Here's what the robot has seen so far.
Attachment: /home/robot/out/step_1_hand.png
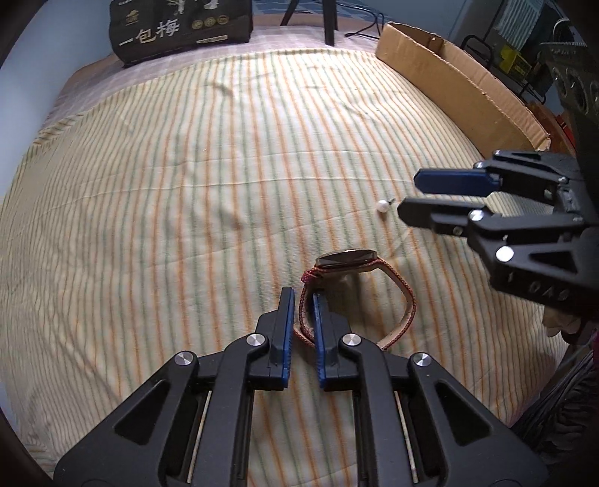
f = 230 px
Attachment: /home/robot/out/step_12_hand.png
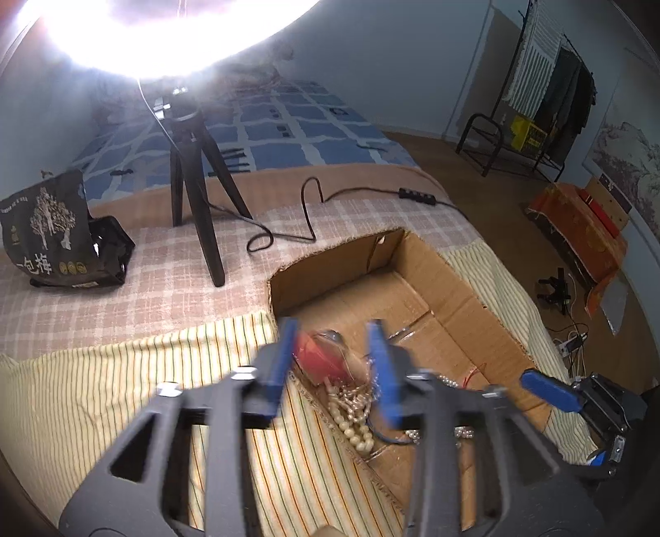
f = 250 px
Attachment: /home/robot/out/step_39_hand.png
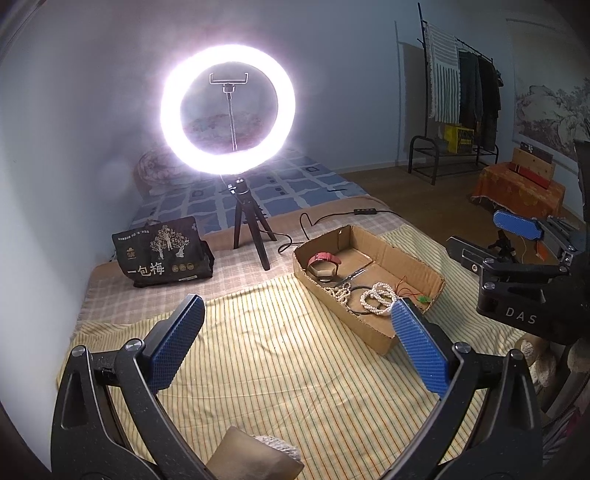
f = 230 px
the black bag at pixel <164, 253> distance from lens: 17.5 inches.
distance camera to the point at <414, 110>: 72.6 inches.
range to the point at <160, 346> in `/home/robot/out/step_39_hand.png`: 2.7 inches.
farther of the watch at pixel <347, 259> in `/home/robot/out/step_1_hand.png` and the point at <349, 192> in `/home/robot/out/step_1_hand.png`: The point at <349, 192> in `/home/robot/out/step_1_hand.png`.
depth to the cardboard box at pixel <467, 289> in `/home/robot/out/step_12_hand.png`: 8.8 inches.
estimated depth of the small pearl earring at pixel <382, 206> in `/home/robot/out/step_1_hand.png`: 5.7 inches.
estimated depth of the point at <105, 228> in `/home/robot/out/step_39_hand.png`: 24.6 inches.
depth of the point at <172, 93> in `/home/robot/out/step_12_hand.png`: 6.1 inches.
